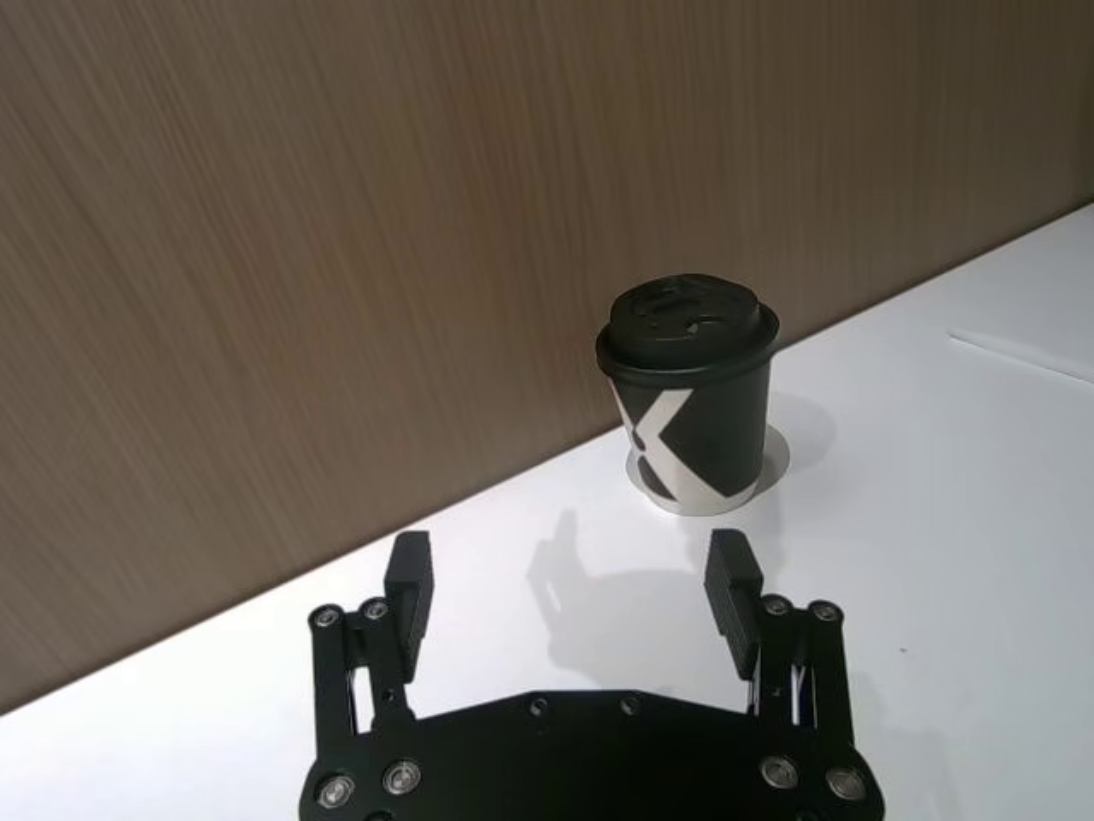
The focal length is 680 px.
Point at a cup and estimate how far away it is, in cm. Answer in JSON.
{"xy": [686, 346], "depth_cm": 29.6}
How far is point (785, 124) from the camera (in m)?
0.424
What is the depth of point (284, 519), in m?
0.368
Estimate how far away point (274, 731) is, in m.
0.293
